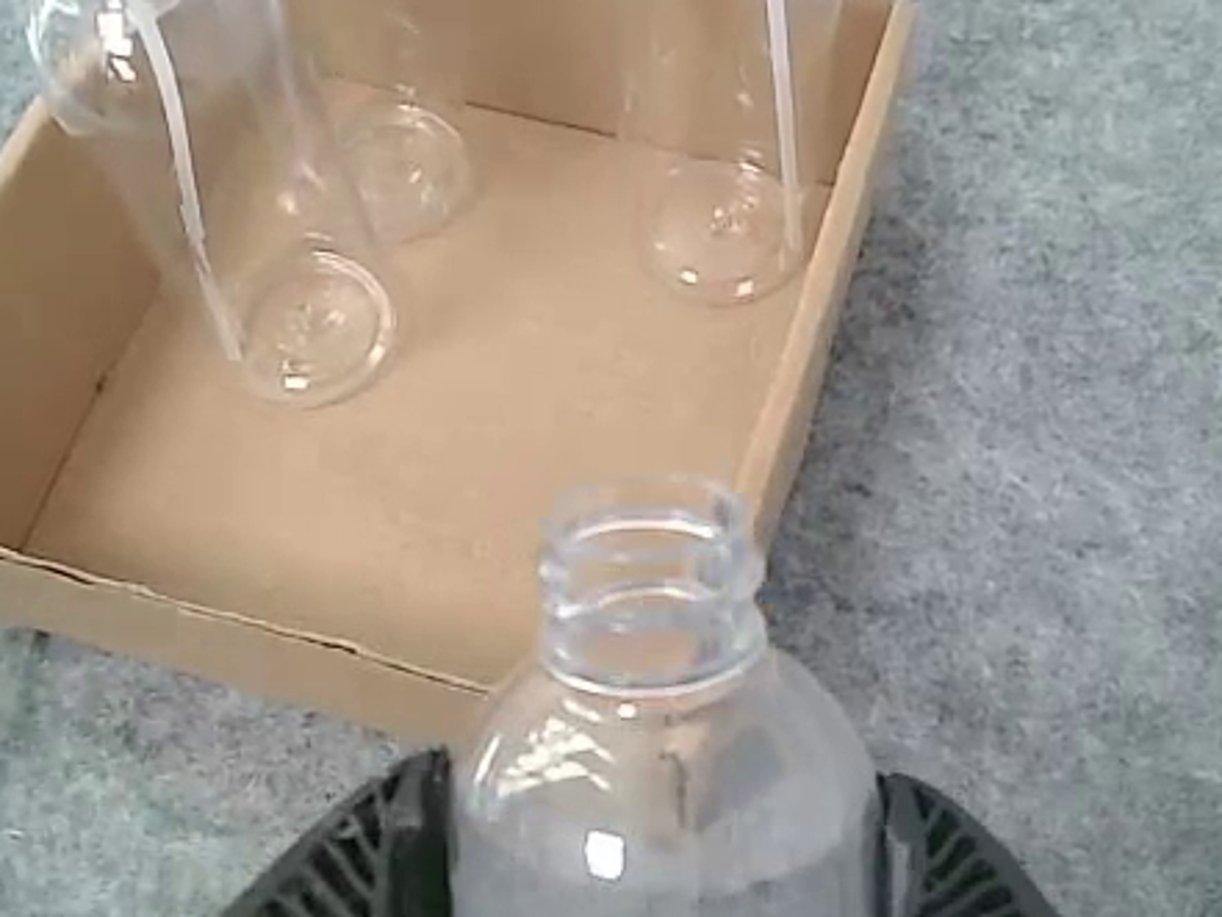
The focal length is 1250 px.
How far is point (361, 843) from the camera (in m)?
0.12
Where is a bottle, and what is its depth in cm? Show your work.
Position in the image: (663, 865)
Edge pixels: (452, 880), (874, 871)
Apparent size = √((874 − 452)² + (880 − 871)²) = 422 px
Physical size ≈ 4.5 cm
Depth = focal length × physical size / apparent size = 1250 × 4.5 / 422 = 13.3 cm
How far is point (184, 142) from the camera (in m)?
0.22
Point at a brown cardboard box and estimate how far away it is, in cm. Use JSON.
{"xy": [48, 444], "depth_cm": 25.7}
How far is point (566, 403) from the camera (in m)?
0.27
